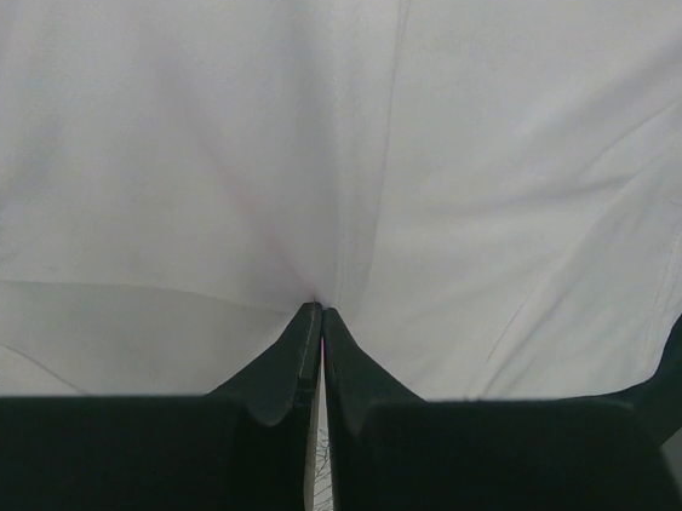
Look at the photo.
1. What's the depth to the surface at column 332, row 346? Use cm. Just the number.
10.4
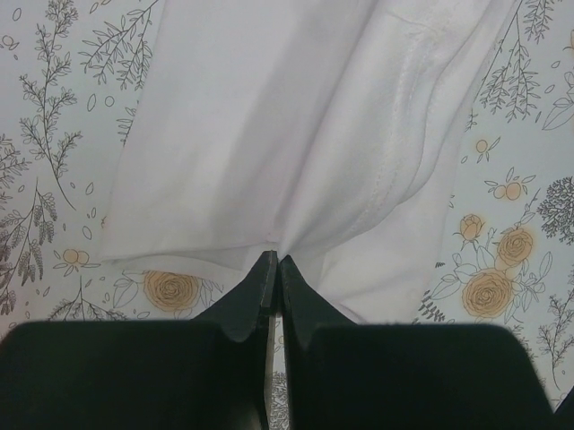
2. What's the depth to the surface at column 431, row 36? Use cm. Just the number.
16.2
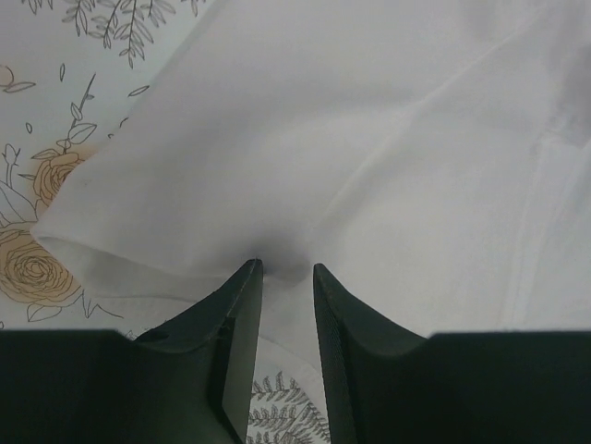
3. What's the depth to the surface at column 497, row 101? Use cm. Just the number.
16.0
